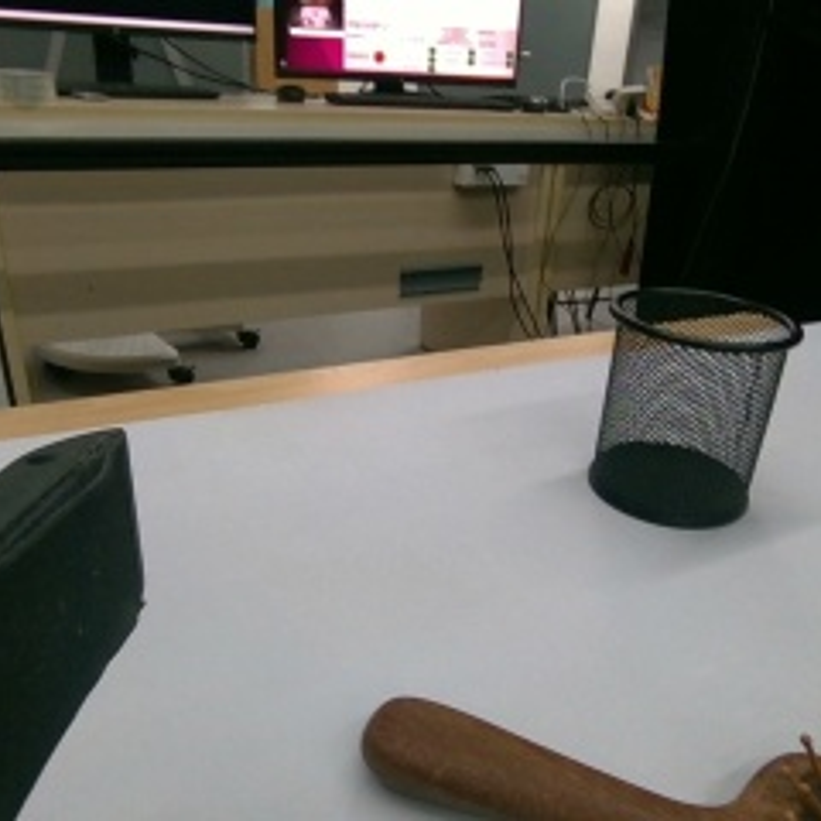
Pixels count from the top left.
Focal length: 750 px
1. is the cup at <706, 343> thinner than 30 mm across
No
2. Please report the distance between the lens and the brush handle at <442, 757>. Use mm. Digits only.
217
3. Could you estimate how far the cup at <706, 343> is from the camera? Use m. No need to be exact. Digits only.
0.33
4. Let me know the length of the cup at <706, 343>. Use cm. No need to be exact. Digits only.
12
